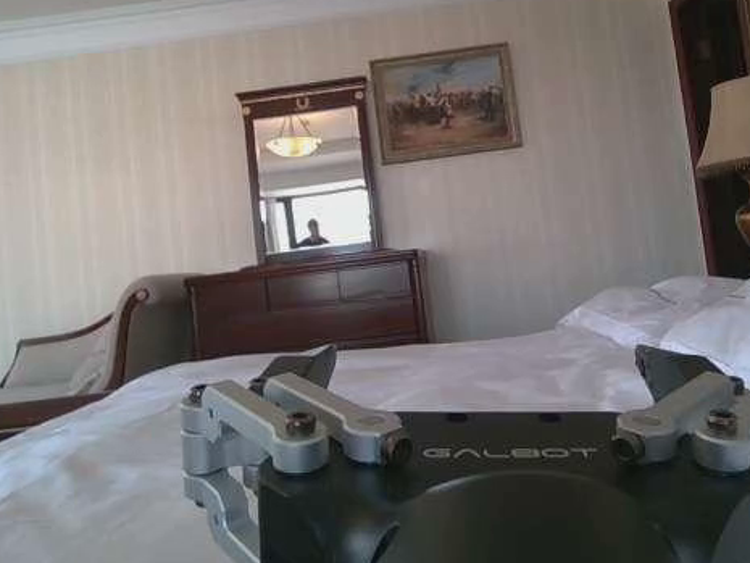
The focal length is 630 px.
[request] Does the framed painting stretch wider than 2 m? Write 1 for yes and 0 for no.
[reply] 0
